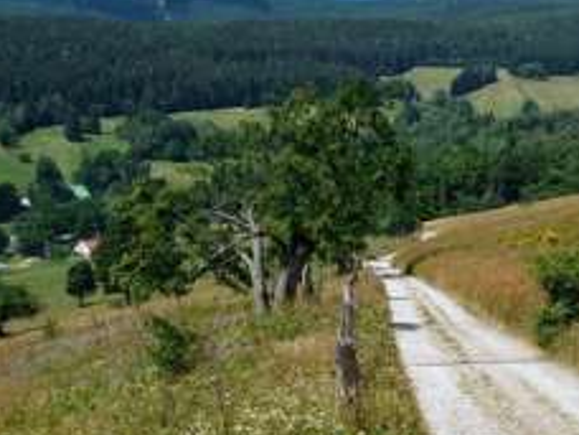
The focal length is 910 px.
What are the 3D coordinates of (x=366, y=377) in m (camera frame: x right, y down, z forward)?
(1.58, 3.27, 18.59)

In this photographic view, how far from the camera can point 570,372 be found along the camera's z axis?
62.4ft

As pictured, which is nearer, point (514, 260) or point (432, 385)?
point (432, 385)

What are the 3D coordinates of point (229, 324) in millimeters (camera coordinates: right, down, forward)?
(-2302, 4277, 37309)

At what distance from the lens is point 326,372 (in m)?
19.1

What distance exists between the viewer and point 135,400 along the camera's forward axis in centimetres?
2044

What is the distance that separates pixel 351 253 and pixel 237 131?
7.93 m

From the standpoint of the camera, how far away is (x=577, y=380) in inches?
711

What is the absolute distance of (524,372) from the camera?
19.5 m

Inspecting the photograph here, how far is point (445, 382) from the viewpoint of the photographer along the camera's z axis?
18.8m

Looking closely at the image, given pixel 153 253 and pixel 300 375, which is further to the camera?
pixel 153 253

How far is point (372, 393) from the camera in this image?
16480 mm

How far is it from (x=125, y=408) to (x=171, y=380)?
355cm

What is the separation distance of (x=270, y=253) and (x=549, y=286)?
20740 millimetres

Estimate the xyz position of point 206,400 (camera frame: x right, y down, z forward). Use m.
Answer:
(-1.57, 3.59, 18.32)

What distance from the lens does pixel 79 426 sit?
61.2ft

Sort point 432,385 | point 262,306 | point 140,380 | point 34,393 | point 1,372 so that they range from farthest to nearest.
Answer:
point 1,372
point 262,306
point 34,393
point 140,380
point 432,385

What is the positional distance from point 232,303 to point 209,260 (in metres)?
13.6

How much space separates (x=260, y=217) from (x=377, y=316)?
950 centimetres

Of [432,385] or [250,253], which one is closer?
[432,385]

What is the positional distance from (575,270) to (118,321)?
39317mm

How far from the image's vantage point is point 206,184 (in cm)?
4175

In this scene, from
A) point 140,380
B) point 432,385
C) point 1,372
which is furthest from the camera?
point 1,372
